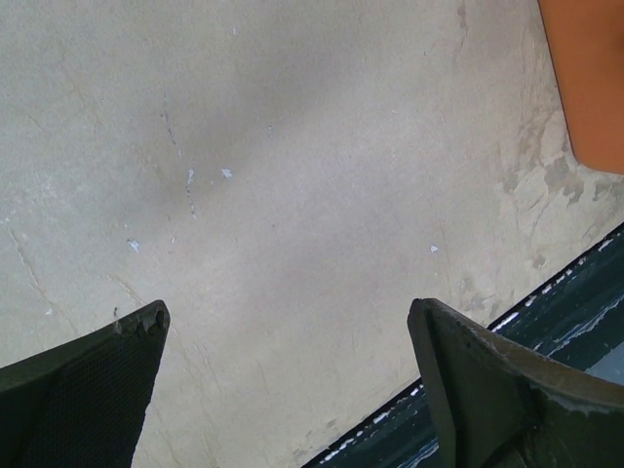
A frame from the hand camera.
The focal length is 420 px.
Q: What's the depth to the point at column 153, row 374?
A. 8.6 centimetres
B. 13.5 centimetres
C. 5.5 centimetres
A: B
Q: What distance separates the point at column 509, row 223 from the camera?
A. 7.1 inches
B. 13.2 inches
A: B
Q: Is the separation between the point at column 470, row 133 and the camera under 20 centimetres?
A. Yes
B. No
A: B
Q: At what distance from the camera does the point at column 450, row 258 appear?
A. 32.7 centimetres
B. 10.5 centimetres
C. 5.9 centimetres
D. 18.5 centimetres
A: A
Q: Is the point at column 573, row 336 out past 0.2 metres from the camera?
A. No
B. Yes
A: B
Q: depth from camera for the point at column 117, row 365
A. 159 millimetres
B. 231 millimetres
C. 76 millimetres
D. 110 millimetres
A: D
